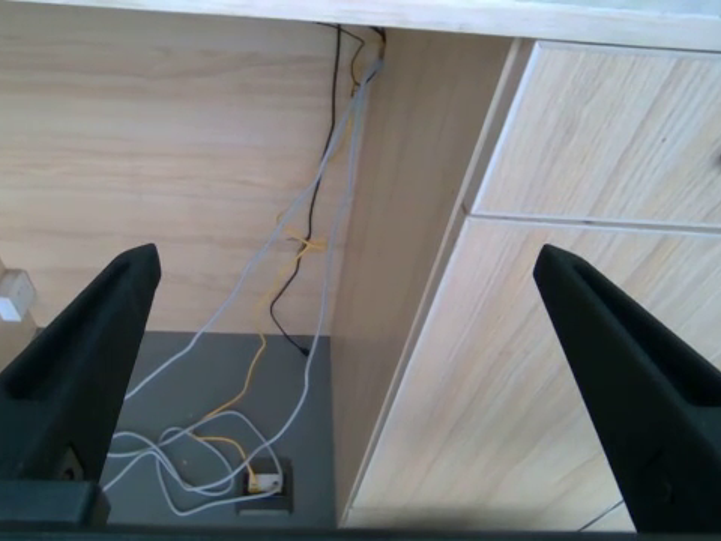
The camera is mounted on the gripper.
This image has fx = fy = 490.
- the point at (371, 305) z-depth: 28 in
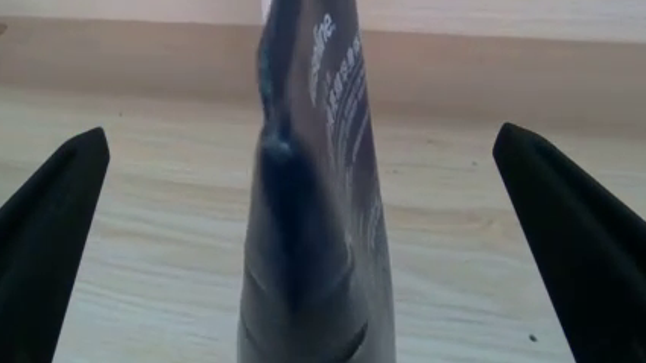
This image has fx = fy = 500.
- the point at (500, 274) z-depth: 10 in
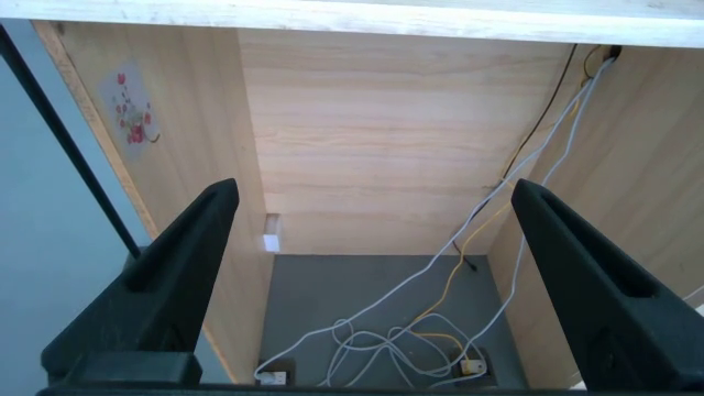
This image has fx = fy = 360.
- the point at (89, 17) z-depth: 9 in
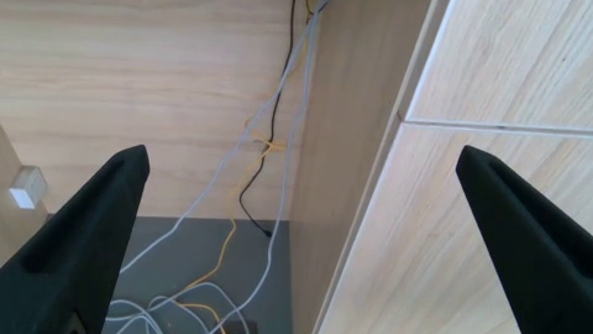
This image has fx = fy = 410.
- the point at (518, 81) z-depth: 14 in
